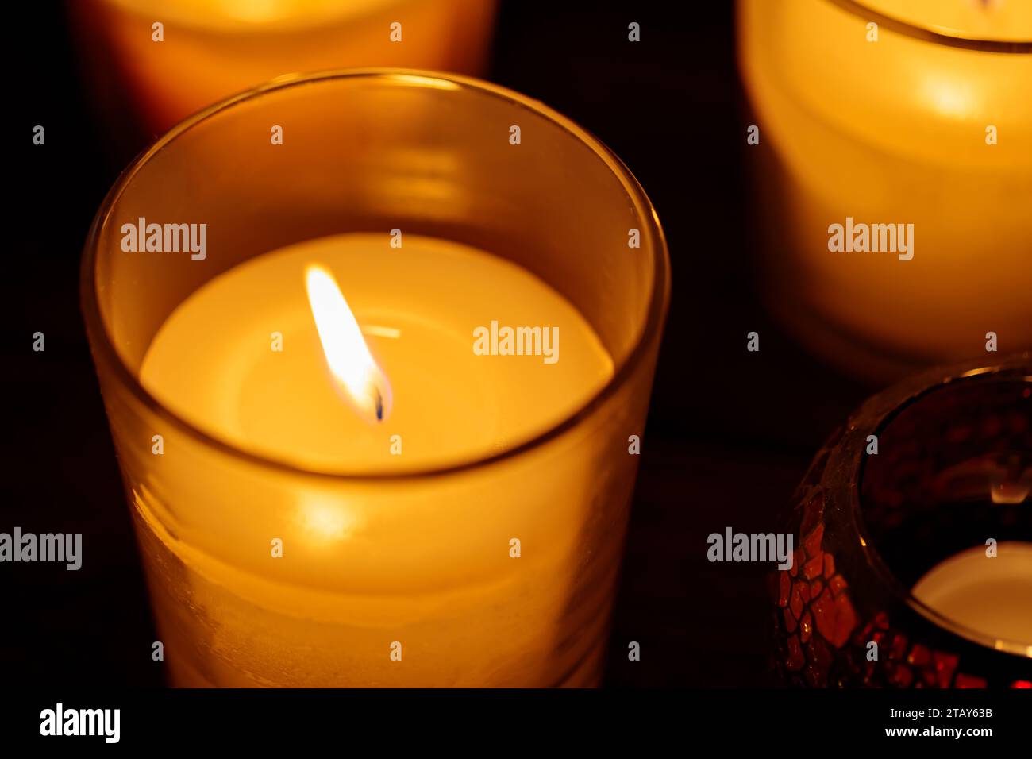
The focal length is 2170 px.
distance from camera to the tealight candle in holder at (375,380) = 283 mm
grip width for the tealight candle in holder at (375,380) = 70 mm
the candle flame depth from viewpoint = 280 mm
